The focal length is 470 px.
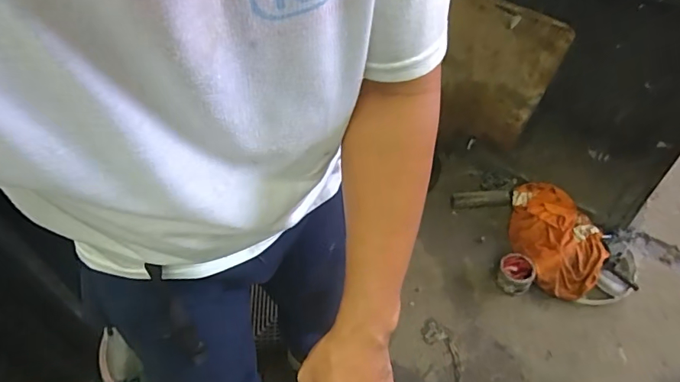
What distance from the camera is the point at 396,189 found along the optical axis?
0.399 m

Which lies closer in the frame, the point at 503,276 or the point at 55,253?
the point at 55,253

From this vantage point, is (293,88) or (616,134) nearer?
(293,88)

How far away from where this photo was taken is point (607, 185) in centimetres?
149.6

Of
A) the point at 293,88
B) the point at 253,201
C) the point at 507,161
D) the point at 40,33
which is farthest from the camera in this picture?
the point at 507,161

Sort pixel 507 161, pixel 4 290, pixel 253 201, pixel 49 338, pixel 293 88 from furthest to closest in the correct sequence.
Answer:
pixel 507 161
pixel 49 338
pixel 4 290
pixel 253 201
pixel 293 88

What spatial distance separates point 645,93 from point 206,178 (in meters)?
1.255

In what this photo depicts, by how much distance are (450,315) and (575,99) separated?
72.2cm

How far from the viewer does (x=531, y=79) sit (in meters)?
1.310

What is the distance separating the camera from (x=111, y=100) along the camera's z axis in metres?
0.269

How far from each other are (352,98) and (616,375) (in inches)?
52.27

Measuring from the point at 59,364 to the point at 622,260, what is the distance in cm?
162.6

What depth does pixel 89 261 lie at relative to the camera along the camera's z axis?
575mm

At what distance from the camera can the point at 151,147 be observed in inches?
12.19

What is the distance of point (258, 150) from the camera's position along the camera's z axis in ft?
1.239

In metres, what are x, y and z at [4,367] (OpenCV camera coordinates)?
(-0.739, 0.388, 1.030)

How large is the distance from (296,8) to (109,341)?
1.058 m

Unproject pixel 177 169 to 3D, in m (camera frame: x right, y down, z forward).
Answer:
(-0.118, -0.016, 0.339)

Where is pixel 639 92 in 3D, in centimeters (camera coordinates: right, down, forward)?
(78.1, -25.8, 121.8)

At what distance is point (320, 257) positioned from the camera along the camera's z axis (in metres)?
0.745

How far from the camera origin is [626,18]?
1180 mm

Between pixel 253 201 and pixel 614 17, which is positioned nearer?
pixel 253 201

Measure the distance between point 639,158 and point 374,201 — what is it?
1254 mm
